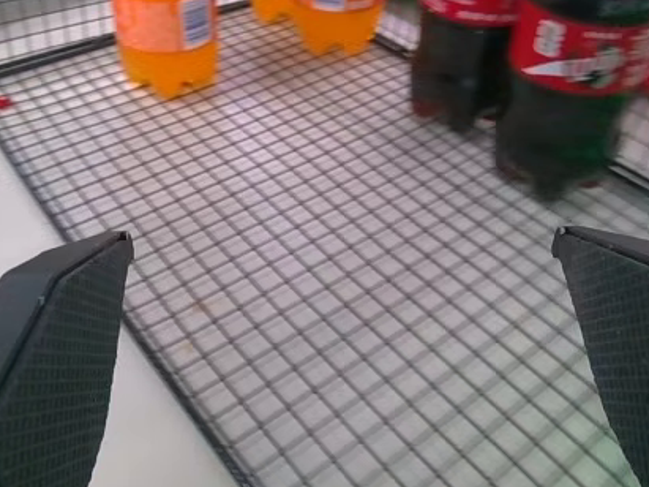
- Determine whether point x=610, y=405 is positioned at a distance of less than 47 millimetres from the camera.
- No
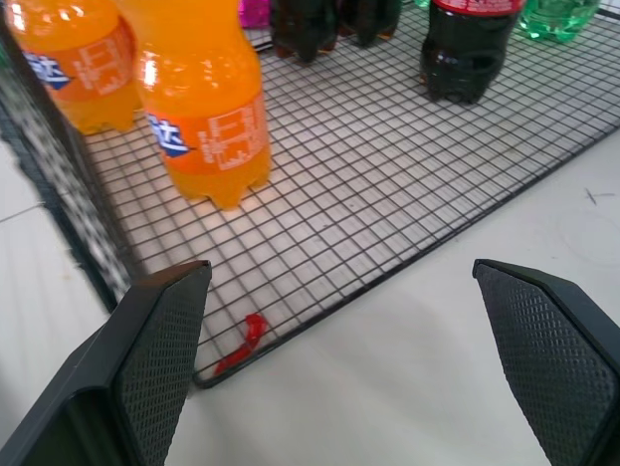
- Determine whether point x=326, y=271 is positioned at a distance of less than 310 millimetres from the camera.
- Yes
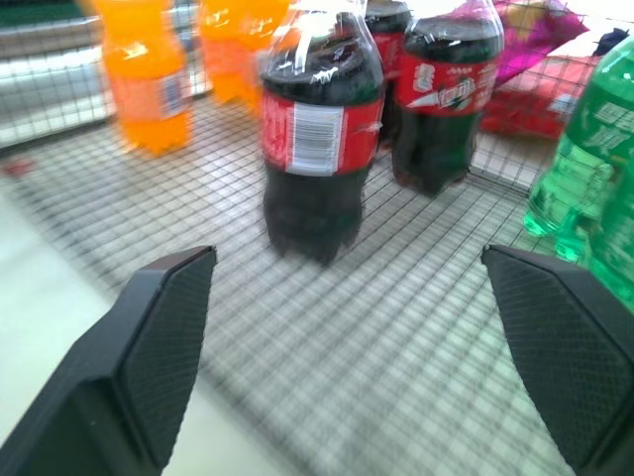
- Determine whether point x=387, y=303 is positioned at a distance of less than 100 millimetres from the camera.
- No
